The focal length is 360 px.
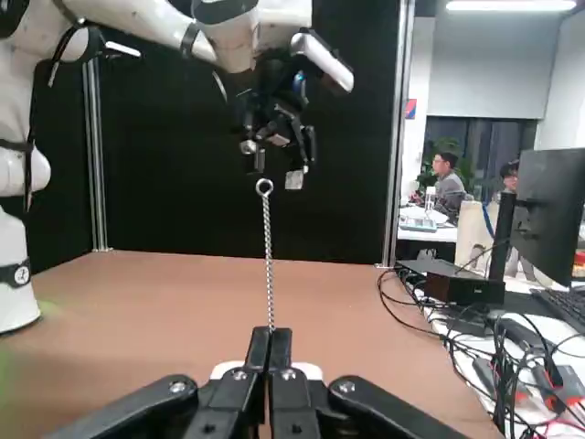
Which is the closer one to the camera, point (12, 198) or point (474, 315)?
point (12, 198)

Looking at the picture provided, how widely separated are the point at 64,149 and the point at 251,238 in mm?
717

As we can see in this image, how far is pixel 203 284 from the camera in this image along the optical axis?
1.09 m

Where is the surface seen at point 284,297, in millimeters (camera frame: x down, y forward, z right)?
(221, 1022, -26)

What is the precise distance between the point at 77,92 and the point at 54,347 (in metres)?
0.94

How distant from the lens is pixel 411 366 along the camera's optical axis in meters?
0.70

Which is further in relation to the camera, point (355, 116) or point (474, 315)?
point (355, 116)

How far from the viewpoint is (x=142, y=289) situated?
1.03 metres

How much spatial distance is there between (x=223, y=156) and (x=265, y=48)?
0.89m

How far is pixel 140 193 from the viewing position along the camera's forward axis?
137.8cm

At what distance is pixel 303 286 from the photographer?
1.11 metres

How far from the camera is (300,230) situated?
4.472 feet

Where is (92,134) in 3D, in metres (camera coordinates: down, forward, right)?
(-0.324, 1.322, -0.756)

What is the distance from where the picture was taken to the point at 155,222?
4.585 feet

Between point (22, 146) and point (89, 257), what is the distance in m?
0.70

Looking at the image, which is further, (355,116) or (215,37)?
(355,116)

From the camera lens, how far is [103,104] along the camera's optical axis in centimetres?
132.4
